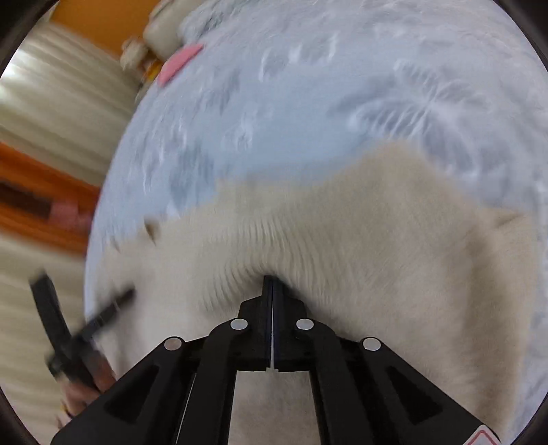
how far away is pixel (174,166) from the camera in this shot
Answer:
About 264 mm
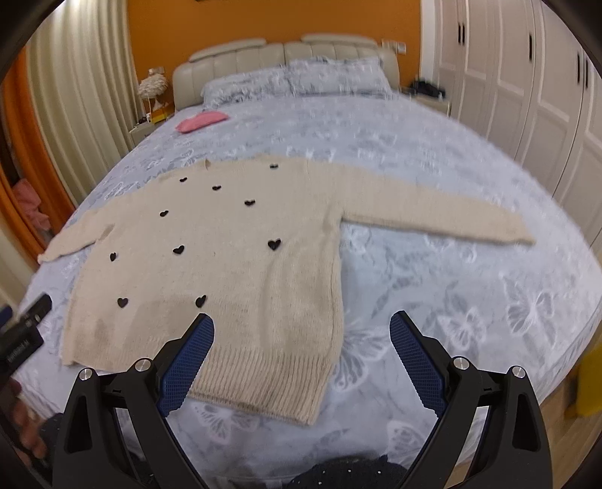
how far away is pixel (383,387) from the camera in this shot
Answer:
About 199 mm
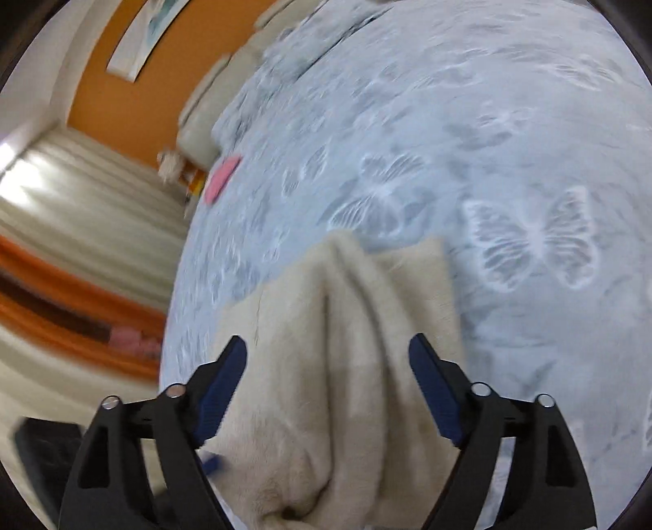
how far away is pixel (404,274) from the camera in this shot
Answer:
About 195 mm
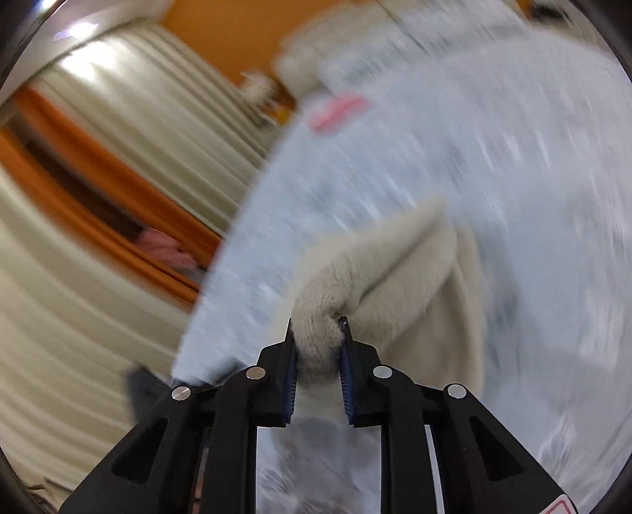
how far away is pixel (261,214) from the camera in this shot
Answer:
About 715 mm
